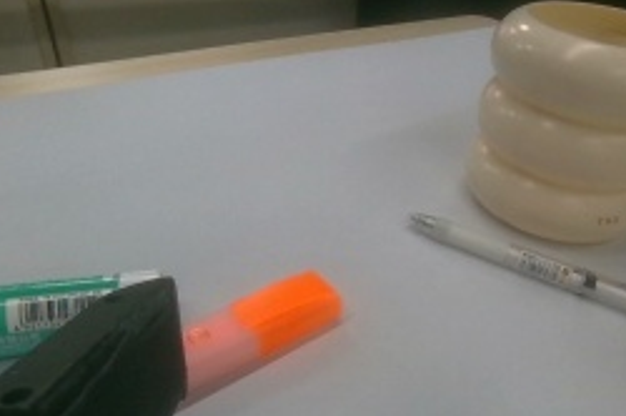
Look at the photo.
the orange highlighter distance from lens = 19.7 centimeters
